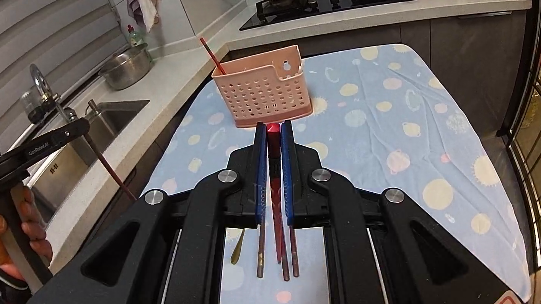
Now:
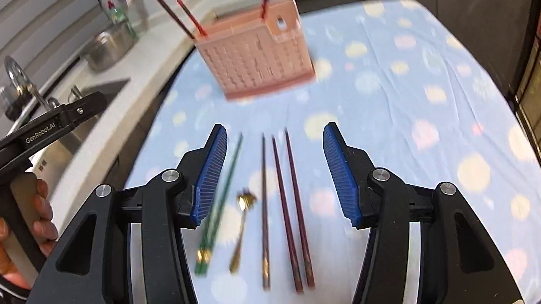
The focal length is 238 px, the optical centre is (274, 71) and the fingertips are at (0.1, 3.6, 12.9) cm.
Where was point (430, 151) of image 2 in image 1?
[401, 175]
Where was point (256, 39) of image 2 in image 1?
[265, 77]
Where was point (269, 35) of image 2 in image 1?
[275, 75]
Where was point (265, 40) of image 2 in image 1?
[272, 78]
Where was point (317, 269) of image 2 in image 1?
[302, 262]
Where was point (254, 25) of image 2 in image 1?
[263, 65]
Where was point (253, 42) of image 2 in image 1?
[262, 80]
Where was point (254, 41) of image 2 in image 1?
[263, 79]
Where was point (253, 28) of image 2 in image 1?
[262, 68]
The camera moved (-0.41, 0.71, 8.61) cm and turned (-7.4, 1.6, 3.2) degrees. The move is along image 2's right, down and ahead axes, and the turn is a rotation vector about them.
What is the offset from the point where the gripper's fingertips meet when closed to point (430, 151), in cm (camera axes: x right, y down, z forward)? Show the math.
Match in image 1: (401, 175)
Lens distortion: too large to triangulate
Estimated depth ≈ 24.8 cm
Right of the camera ≈ 20.2 cm
Down from the camera ≈ 10.4 cm
Offset = (right, down, depth) - fingertips = (20.2, 10.4, 24.8) - (0.1, 3.6, 12.9) = (20.1, 6.8, 11.9) cm
If I closed now, would that point be between the fingertips? no
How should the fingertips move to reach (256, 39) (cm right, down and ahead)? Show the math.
Match in image 1: (265, 77)
Lens distortion: small
Corrected for the turn = (265, 77) rotated by (7.4, -1.6, -3.2) degrees = (258, 47)
Disparity in y = 47 - 39 = 8 px, too small to triangulate
Estimated depth ≈ 38.0 cm
Right of the camera = (x - centre x) × depth / focal length = (256 - 274) × 38.0 / 238 = -2.9 cm
Down from the camera = (y - centre y) × depth / focal length = (39 - 71) × 38.0 / 238 = -5.1 cm
Offset = (right, down, depth) - fingertips = (-2.9, -5.1, 38.0) - (0.1, 3.6, 12.9) = (-3.0, -8.7, 25.1) cm
If I closed now, would that point be between the fingertips? no
